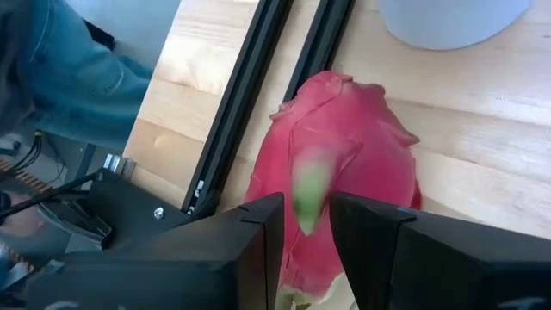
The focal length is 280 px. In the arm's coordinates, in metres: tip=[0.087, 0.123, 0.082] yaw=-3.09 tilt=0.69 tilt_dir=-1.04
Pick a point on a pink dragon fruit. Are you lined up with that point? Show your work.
Pink dragon fruit: at (356, 164)
Going straight down, the gripper lands at: (304, 206)
Error right in the picture ≈ 0.020 m
Error up in the picture ≈ 0.018 m
Picture right, in the arm's axes = (cos(yaw), sin(yaw)) = (cos(-3.09), sin(-3.09)) = (-0.999, -0.052)
Picture up, in the arm's axes = (-sin(yaw), cos(yaw)) = (0.052, -0.999)
Move = error right · picture right + error up · picture up = 0.020 · (-0.999, -0.052) + 0.018 · (0.052, -0.999) = (-0.019, -0.019) m
New position = tip + move = (0.087, 0.123) + (-0.019, -0.019) = (0.068, 0.104) m
Distance to move = √((-0.019)² + (-0.019)²) = 0.027 m
Lined up (within 0.02 m)? 0.027 ≥ 0.02, so no
